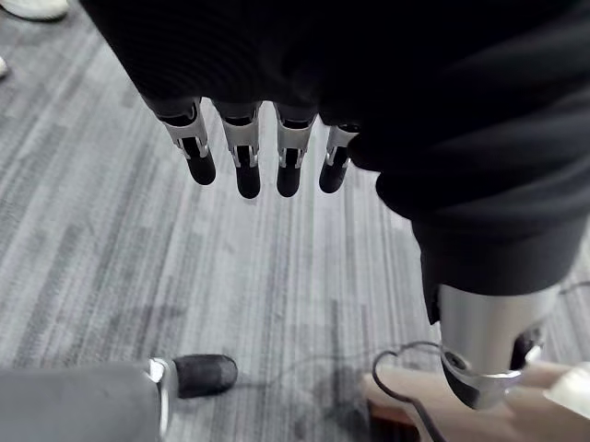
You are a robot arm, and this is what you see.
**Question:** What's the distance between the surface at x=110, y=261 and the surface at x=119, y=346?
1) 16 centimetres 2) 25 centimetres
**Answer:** 1) 16 centimetres

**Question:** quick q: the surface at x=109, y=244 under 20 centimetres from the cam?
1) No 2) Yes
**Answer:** 1) No

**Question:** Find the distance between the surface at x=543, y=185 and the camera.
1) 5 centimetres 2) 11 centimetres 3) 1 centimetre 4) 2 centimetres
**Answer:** 1) 5 centimetres

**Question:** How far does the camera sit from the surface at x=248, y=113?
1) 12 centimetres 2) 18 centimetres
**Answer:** 1) 12 centimetres

